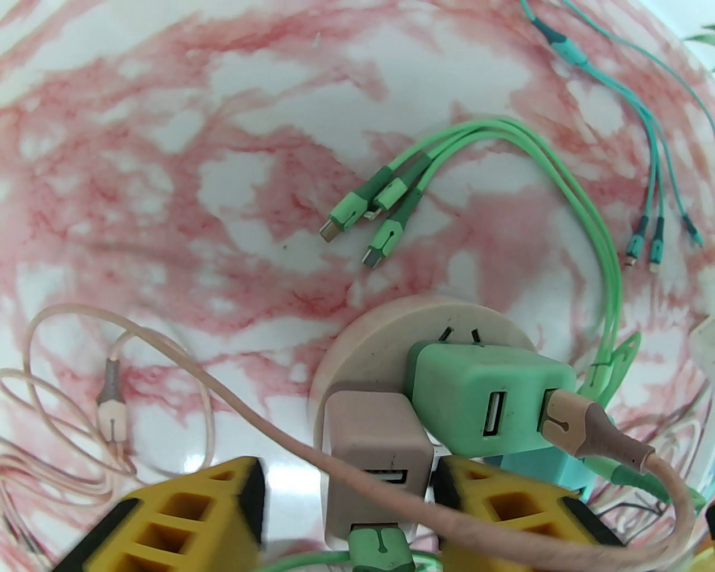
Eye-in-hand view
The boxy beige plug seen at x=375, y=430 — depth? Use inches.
4
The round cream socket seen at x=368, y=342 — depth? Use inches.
5
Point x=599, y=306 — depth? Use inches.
7
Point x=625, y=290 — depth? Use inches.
7
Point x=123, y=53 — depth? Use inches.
5
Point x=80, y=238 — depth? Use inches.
5
